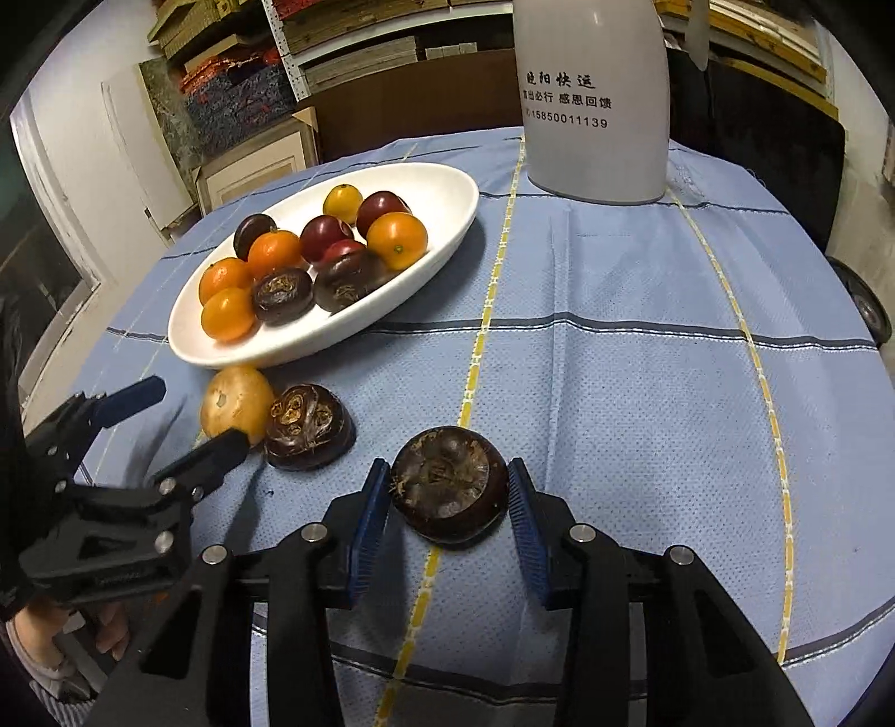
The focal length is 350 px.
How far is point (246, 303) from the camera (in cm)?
19.1
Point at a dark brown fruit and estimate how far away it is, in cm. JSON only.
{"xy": [448, 490], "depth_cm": 10.8}
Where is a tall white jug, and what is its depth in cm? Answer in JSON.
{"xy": [576, 127], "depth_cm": 19.8}
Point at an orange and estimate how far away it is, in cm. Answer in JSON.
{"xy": [228, 316], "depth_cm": 18.3}
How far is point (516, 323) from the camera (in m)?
0.176
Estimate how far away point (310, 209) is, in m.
0.299
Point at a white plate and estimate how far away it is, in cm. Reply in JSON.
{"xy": [442, 195], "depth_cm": 24.4}
